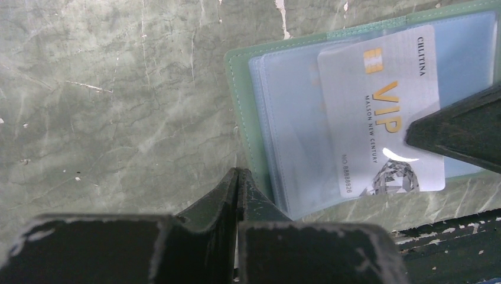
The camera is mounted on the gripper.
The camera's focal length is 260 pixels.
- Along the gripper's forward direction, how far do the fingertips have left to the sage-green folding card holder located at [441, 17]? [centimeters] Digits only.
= 6.8
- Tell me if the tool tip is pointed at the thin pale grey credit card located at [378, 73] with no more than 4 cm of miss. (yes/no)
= No
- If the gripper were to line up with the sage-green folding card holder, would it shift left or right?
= right
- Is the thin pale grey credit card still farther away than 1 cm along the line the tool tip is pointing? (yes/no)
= Yes
